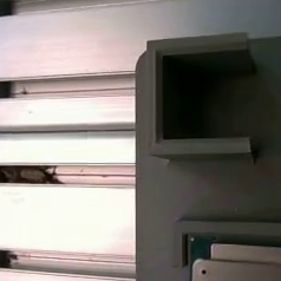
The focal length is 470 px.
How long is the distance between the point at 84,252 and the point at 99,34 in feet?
0.34

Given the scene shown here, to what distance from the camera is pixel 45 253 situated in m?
0.23

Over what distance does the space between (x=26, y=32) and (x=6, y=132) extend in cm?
5.1

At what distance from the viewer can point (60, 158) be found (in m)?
0.23

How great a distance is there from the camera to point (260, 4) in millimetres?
202

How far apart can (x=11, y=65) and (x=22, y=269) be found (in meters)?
0.10

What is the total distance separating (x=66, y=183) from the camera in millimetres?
231

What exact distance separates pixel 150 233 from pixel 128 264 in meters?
0.04

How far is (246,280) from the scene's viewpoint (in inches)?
6.48

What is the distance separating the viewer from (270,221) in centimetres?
18.4

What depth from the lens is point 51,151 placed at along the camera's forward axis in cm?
23.2

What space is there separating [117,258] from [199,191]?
6.1cm

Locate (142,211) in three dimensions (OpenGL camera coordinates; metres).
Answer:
(0.001, -0.030, -0.194)

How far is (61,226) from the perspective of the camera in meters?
0.23

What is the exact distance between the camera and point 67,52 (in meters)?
0.23

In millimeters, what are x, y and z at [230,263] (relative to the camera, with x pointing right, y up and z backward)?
(32, -44, -167)

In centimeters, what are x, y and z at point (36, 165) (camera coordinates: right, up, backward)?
(-5.2, -1.3, -23.5)

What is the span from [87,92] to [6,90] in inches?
1.74
